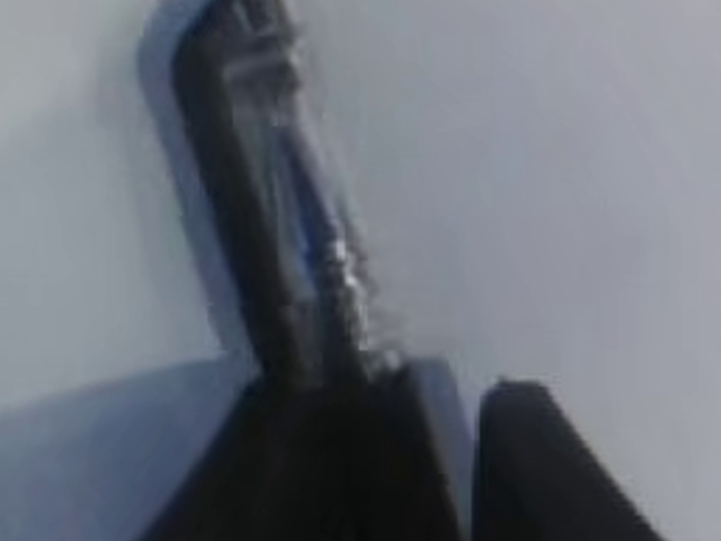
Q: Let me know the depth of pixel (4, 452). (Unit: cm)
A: 12.6 centimetres.
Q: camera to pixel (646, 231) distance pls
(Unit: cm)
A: 13.3 centimetres.
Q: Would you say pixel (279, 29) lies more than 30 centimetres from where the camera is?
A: No.
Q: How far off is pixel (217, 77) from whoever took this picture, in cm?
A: 12.6 centimetres.
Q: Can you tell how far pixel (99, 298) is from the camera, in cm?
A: 12.7 centimetres.
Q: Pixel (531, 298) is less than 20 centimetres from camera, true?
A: Yes.
